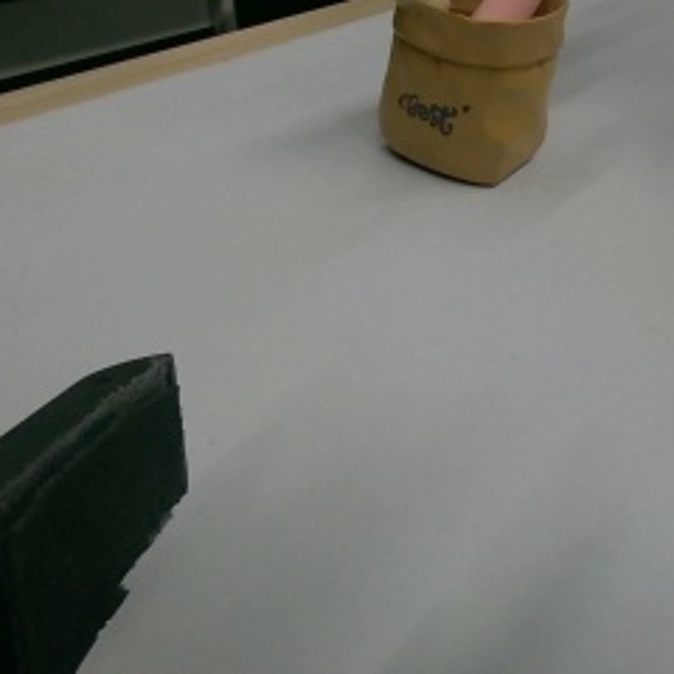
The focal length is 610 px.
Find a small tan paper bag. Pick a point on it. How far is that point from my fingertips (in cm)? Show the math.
Where the fingertips would meet: at (475, 377), depth ≈ 11.4 cm
Small tan paper bag: at (473, 119), depth ≈ 27.5 cm
Forward = object depth - fingertip depth = 27.5 - 11.4 = 16.1 cm
Right of the fingertips ≈ 1.3 cm
Down from the fingertips ≈ -10.6 cm
Straight-line distance = √(forward² + right² + down²) = √(16.1² + 1.3² + (-10.6)²) = 19.3 cm
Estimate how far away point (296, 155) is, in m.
0.317
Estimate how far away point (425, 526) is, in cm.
16.8
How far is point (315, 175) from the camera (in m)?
0.302
